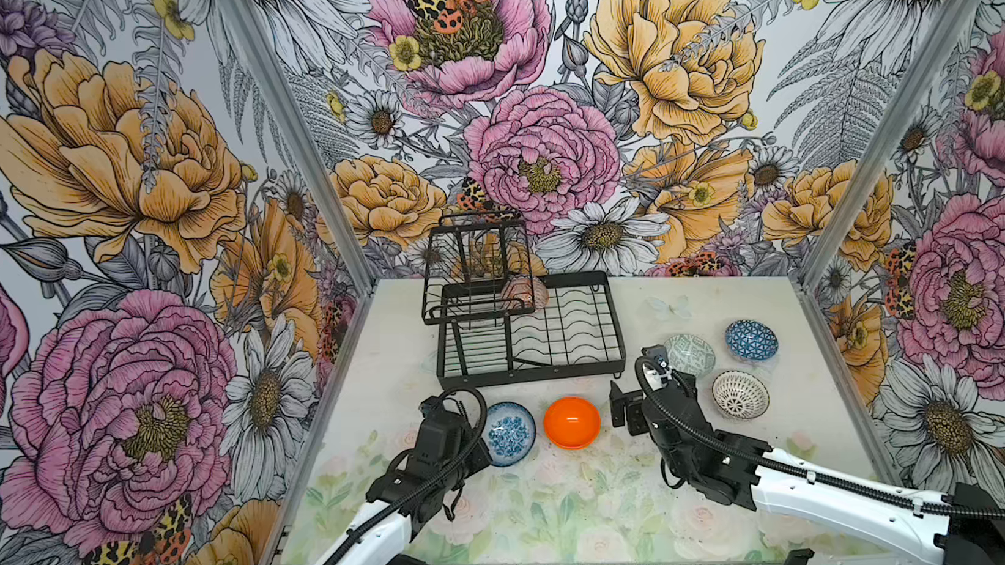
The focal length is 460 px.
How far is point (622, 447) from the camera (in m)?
0.938
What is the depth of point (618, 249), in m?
1.206
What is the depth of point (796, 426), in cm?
96.9
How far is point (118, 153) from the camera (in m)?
0.582
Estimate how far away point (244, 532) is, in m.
0.808
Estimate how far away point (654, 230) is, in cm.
115.7
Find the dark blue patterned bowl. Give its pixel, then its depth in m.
(752, 340), 1.090 m
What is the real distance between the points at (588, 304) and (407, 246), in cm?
48.4
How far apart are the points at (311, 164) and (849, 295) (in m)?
1.253
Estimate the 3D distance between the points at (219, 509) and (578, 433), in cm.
60.8
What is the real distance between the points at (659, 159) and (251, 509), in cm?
104.3
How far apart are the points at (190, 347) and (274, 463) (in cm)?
30.4
